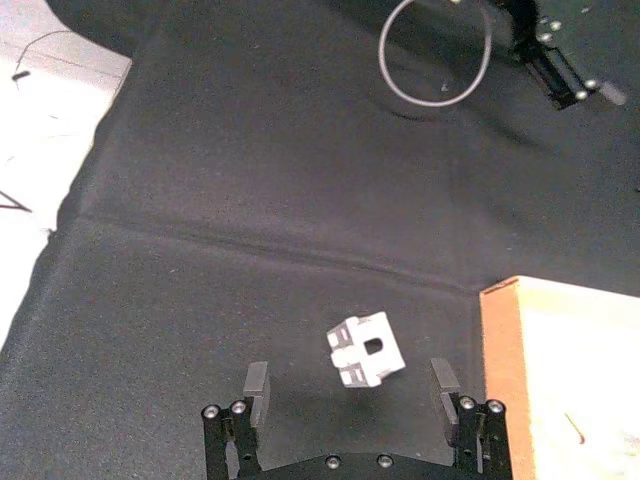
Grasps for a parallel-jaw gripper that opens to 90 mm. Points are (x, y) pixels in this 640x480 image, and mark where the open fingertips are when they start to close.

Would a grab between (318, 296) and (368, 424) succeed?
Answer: Yes

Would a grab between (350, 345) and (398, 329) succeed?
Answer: No

